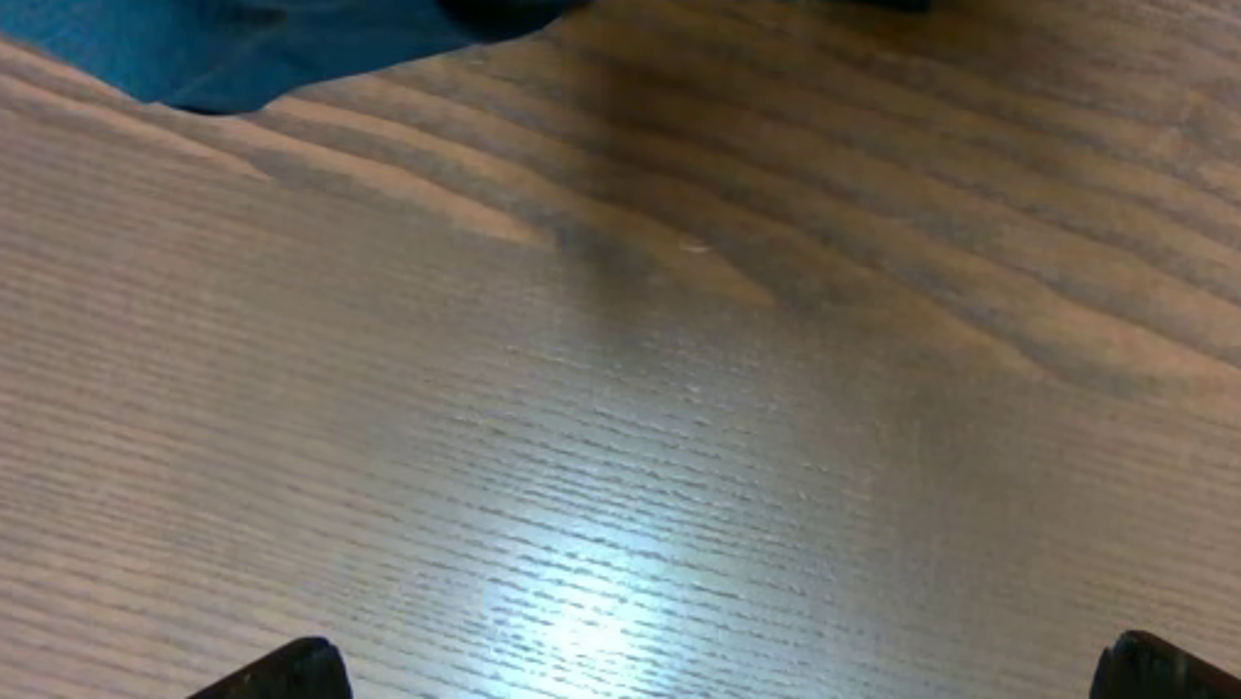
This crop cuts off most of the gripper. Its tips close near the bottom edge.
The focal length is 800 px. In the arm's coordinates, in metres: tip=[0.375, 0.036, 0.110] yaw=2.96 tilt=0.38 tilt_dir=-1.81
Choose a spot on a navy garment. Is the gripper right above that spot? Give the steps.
Navy garment: pixel (209, 30)
Going straight down, the gripper lands at: (709, 485)
Offset right in the image ≈ -0.067 m
Offset up in the image ≈ 0.080 m
Image right, in the arm's axes = (cos(yaw), sin(yaw)) = (cos(2.96), sin(2.96)) = (-0.984, 0.181)
Image up, in the arm's axes = (-sin(yaw), cos(yaw)) = (-0.181, -0.984)
Move = offset right × image right + offset up × image up = -0.067 × (-0.984, 0.181) + 0.080 × (-0.181, -0.984) = (0.051, -0.091) m
New position = tip + move = (0.375, 0.036) + (0.051, -0.091) = (0.426, -0.055) m
Distance to move = √(0.051² + (-0.091)²) = 0.104 m
Lined up (within 0.02 m)? 0.104 ≥ 0.02, so no
